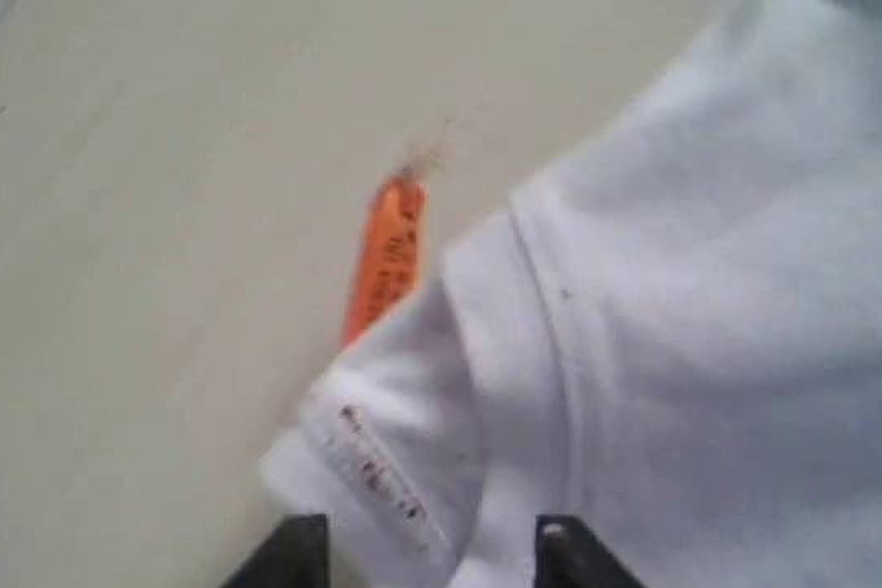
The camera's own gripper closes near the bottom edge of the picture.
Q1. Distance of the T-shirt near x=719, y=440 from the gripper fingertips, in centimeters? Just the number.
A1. 8.1

